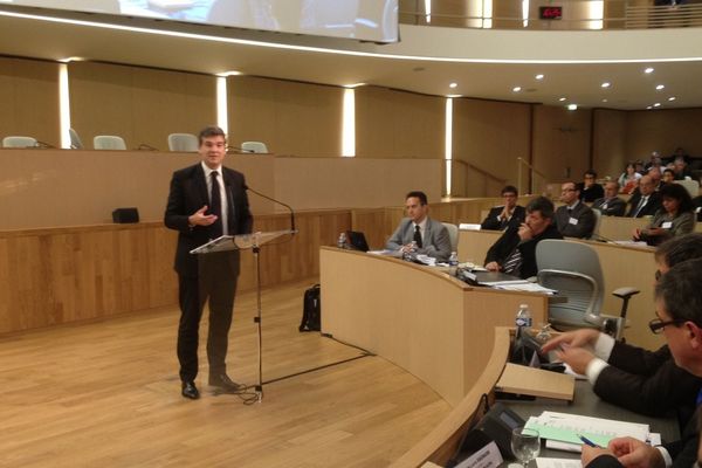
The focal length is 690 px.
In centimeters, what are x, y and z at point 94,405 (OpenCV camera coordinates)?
(-160, 107, 432)

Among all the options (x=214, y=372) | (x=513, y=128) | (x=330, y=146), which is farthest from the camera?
(x=513, y=128)

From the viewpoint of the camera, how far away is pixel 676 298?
1.55 meters

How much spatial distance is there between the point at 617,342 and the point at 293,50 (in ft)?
27.7

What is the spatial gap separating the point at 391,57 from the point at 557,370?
355 inches

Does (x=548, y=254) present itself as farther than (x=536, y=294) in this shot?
Yes

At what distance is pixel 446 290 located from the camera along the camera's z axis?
422 centimetres

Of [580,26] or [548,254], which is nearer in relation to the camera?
[548,254]

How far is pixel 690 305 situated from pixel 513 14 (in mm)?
11583

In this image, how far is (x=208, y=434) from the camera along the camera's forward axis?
12.5 feet

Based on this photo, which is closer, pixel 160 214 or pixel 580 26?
pixel 160 214

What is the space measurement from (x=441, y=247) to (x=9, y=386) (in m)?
3.39

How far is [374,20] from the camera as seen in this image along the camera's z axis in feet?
31.4

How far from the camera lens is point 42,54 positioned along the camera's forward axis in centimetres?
988

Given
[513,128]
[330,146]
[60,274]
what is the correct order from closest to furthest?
[60,274], [330,146], [513,128]

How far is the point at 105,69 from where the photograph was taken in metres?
10.8

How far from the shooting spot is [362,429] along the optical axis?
3910mm

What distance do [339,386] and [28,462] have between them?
195 cm

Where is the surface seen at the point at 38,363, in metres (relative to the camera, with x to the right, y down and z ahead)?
(-2.38, 0.98, 5.26)

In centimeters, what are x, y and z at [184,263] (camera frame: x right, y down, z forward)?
(-103, 18, 429)

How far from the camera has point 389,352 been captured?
5.21 metres

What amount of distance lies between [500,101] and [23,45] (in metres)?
11.4

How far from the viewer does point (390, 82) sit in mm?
13633
